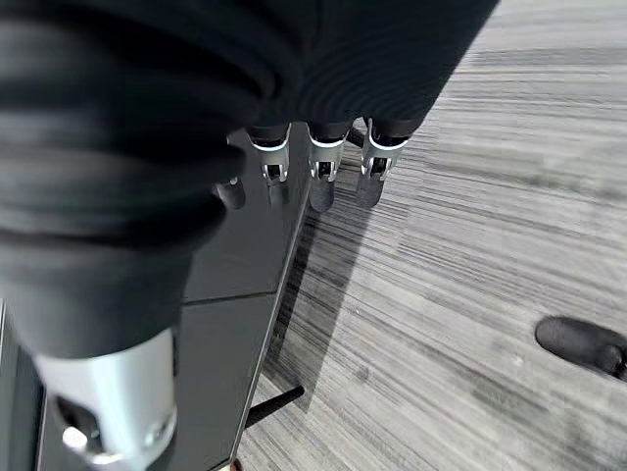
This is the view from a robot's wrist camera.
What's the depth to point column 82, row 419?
6.2 cm
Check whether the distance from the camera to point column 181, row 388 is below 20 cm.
No
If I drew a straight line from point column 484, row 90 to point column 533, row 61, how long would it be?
8.3 cm
